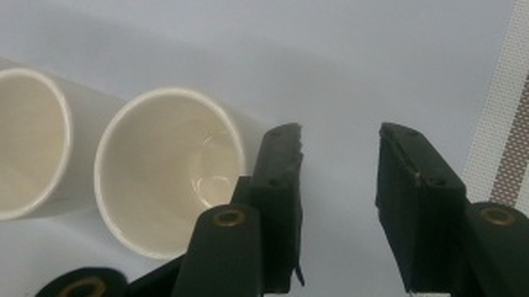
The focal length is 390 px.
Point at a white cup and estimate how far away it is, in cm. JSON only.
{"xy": [177, 150], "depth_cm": 18.8}
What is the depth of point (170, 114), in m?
0.16
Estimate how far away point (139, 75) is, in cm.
22.6
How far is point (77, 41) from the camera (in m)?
0.24
